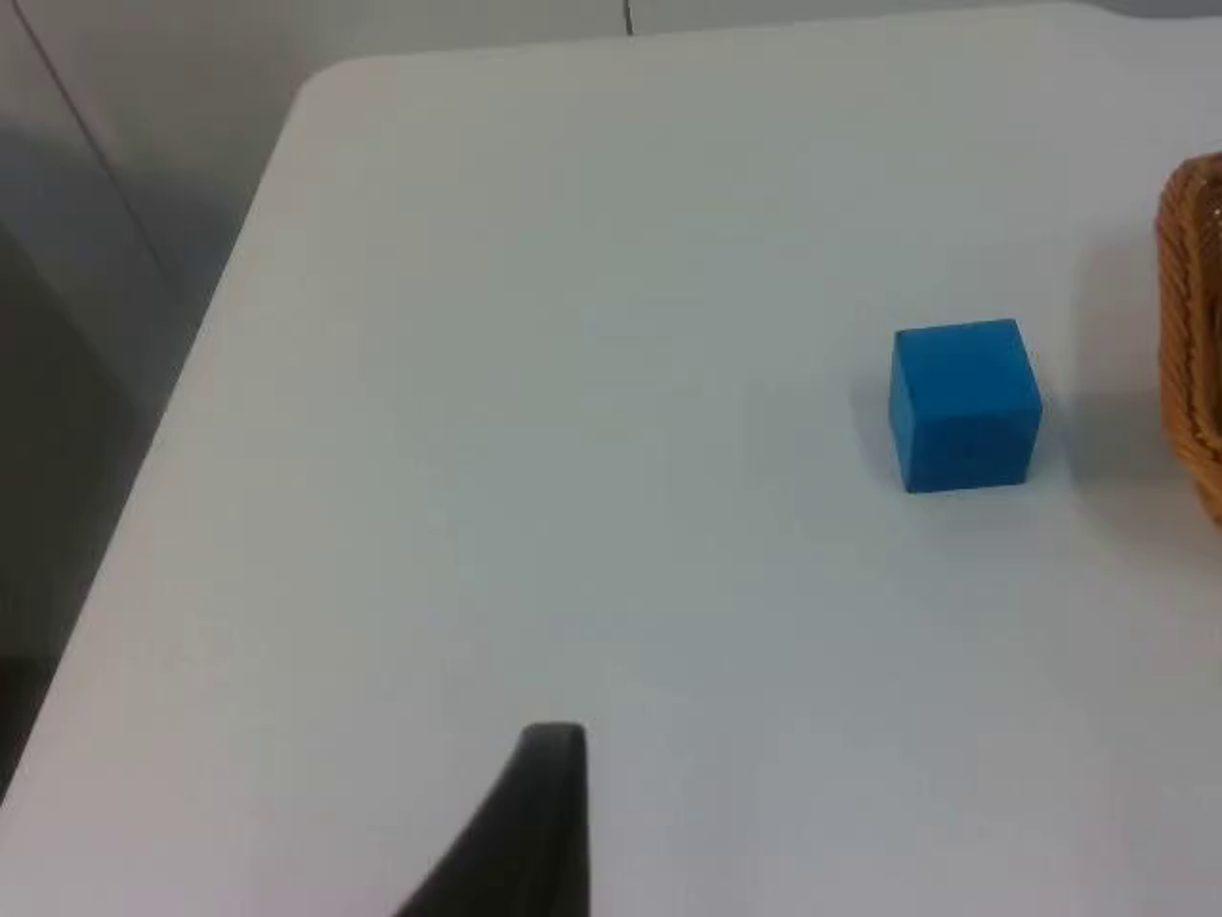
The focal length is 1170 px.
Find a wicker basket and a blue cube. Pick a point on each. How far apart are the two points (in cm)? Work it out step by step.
Wicker basket: pixel (1190, 214), depth ≈ 48.6 cm
Blue cube: pixel (965, 392), depth ≈ 46.1 cm
Offset across the image ≈ 12.4 cm
Depth offset = 48.6 − 46.1 = 2.5 cm
Distance = √(offset across the image² + depth offset²) = √(12.4² + 2.5²) = 12.6 cm
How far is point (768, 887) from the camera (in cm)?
39.5
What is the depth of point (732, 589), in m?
0.473
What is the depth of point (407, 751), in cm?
44.4
